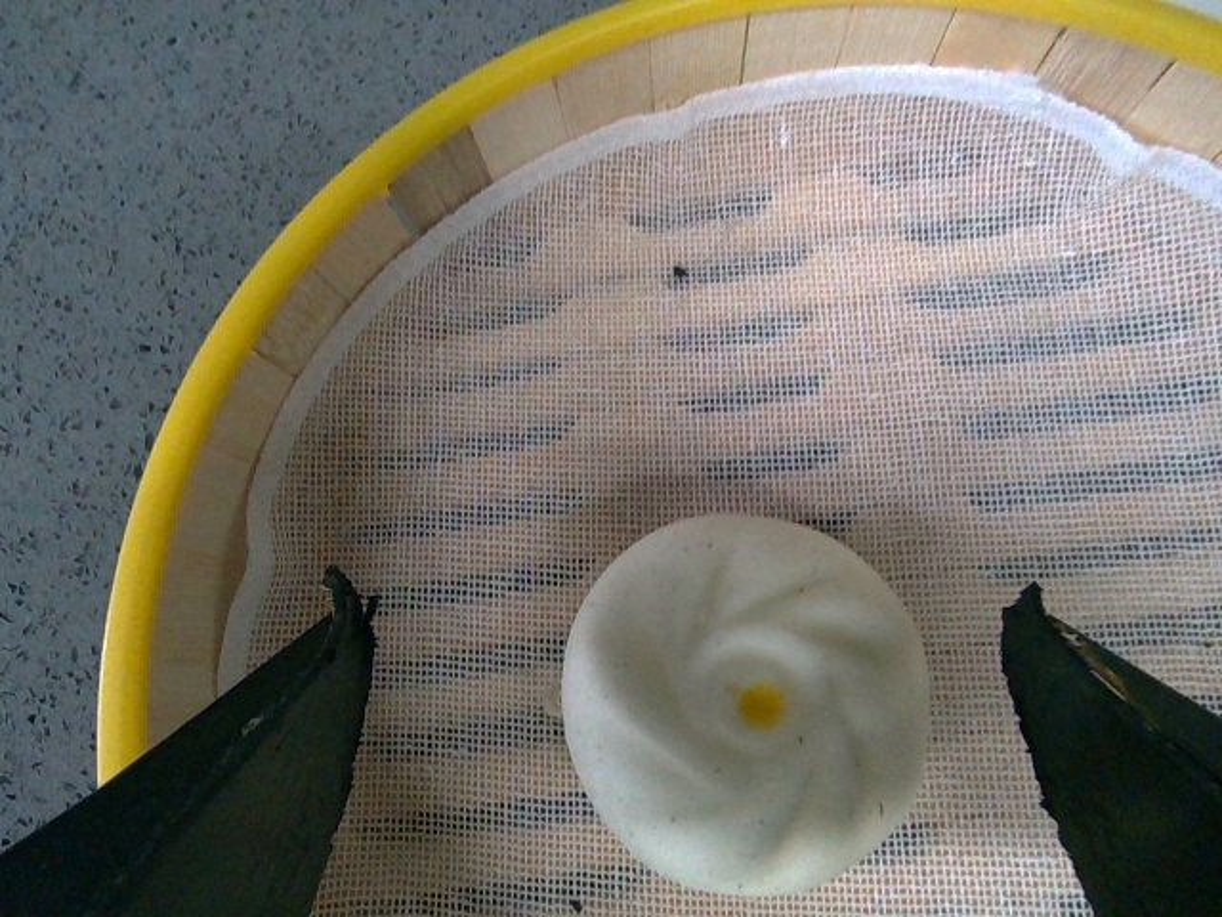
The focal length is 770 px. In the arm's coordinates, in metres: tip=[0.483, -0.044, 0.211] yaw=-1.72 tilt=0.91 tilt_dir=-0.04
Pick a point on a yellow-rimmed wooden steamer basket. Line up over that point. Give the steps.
Yellow-rimmed wooden steamer basket: at (1138, 62)
Spot straight below the gripper: (677, 632)
Error right in the picture ≈ 0.076 m
Error up in the picture ≈ 0.091 m
Picture right, in the arm's axes = (cos(yaw), sin(yaw)) = (cos(-1.72), sin(-1.72)) = (-0.149, -0.989)
Picture up, in the arm's axes = (-sin(yaw), cos(yaw)) = (0.989, -0.149)
Move = error right * picture right + error up * picture up = 0.076 * (-0.149, -0.989) + 0.091 * (0.989, -0.149) = (0.079, -0.089) m
New position = tip + move = (0.483, -0.044) + (0.079, -0.089) = (0.562, -0.133) m
Length of the move = sqrt(0.079^2 + (-0.089)^2) = 0.119 m
Already lined up (within 0.02 m)? 0.119 >= 0.02, so no
